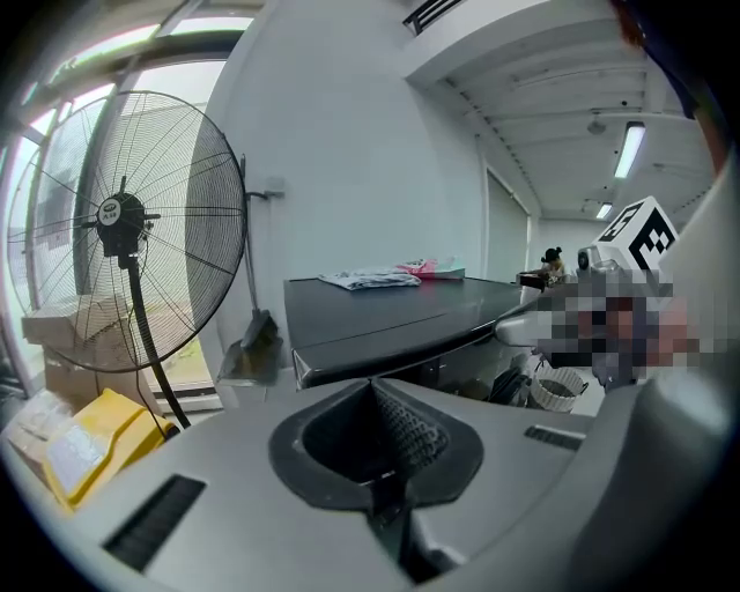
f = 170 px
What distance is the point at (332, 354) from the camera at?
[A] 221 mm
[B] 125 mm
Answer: [B]
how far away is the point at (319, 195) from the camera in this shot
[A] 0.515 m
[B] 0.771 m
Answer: [B]
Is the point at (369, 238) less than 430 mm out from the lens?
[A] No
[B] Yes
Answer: [A]
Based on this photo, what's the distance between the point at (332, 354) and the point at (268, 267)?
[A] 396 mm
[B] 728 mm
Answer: [B]
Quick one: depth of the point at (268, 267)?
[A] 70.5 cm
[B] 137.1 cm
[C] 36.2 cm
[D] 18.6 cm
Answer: [A]
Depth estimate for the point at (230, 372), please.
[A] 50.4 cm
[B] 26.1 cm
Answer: [A]
